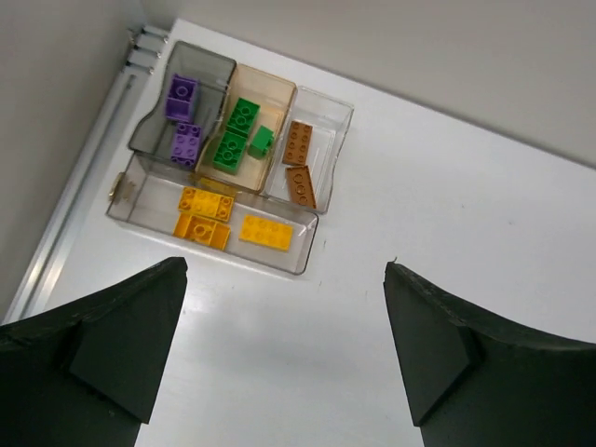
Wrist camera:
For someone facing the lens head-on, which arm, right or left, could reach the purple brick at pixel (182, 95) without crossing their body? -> right
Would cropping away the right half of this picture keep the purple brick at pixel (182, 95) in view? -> yes
